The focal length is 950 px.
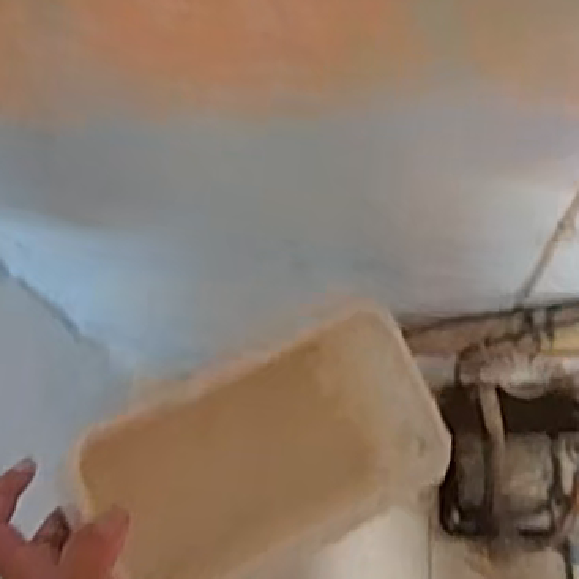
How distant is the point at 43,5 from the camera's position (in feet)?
2.074

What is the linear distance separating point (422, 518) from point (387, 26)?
3.309 feet

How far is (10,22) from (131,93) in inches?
4.45

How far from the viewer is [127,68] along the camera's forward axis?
708 millimetres

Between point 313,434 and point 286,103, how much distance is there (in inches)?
10.79

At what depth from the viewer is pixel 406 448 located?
57.6 centimetres

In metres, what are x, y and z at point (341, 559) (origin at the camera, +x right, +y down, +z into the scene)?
(0.077, 0.382, 1.395)

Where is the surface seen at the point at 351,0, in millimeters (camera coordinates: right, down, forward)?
(40, -189, 604)

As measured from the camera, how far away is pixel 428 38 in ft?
2.111

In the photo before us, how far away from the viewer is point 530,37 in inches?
24.99

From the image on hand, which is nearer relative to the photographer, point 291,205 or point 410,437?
point 410,437

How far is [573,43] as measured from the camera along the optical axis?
63.8 centimetres

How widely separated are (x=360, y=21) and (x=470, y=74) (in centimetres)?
11.0

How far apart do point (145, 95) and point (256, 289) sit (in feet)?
1.034

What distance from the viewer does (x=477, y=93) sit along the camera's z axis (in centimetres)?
72.0

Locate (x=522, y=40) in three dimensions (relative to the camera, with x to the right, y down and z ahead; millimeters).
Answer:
(163, -174, 639)

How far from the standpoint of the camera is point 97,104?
766mm

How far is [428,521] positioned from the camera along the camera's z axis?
1.497 metres

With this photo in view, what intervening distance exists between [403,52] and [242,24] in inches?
4.61
